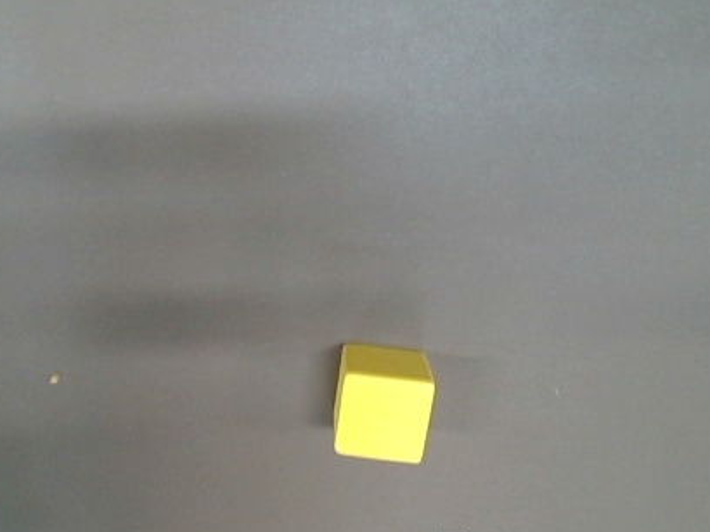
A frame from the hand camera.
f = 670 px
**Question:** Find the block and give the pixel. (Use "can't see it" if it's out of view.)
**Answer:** 383,402

